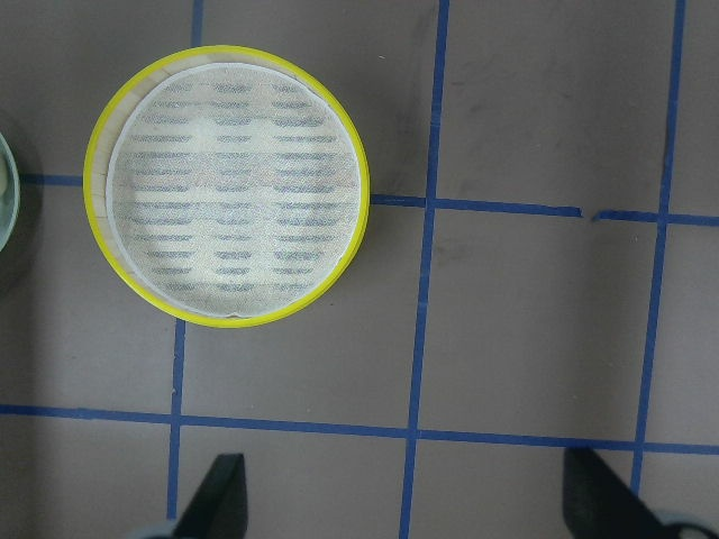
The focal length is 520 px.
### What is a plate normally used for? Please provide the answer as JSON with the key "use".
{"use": "holding or serving food"}

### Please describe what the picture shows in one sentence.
The picture shows a round, yellow-rimmed item with a pale, patterned centre on a grey surface marked with a grid of blue lines, with part of another round item at the left edge and dark gripper fingers at the bottom.

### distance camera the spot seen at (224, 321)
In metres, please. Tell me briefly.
I'd estimate 0.427 m.

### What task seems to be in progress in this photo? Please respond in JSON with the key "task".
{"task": "a gripper is being moved above a surface with round items on it, possibly to handle one of them"}

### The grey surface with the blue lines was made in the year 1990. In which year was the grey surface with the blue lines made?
The grey surface with the blue lines was made in 1990.

